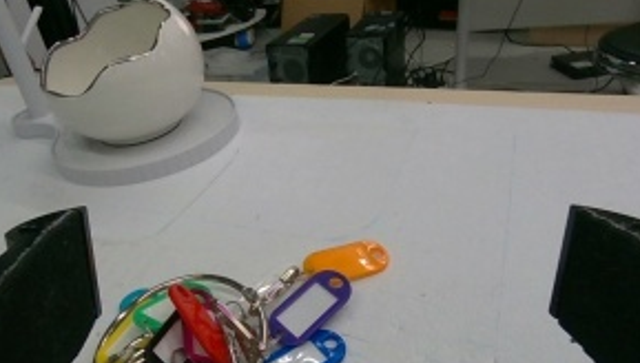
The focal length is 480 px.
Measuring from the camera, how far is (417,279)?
251mm

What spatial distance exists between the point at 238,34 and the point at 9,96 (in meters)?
2.391

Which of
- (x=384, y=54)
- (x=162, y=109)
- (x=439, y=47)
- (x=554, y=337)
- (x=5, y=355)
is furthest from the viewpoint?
(x=439, y=47)

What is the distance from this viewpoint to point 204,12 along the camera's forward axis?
2829 millimetres

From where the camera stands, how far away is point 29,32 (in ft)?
1.500

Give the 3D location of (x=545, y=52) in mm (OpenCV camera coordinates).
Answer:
(1008, -580, 2299)

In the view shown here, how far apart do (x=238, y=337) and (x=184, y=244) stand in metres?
0.104

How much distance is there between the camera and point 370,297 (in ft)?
0.800

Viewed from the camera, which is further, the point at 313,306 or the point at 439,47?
the point at 439,47

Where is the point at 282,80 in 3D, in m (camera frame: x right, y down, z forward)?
(-0.138, -0.360, 1.741)

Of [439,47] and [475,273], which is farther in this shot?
[439,47]

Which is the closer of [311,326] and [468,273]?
[311,326]

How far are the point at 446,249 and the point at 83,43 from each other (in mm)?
358

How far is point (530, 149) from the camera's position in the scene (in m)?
0.352

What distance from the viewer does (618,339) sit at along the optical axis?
0.083m

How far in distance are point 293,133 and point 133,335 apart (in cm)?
22.9

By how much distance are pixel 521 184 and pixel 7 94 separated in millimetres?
605

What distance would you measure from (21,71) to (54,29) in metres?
1.088

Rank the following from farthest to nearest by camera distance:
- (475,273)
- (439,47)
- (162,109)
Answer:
1. (439,47)
2. (162,109)
3. (475,273)

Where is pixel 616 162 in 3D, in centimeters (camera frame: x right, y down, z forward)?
(18.9, -1.1, 32.8)

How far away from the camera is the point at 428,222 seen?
29.1 centimetres

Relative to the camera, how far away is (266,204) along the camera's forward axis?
1.058 feet

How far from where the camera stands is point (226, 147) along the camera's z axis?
400mm
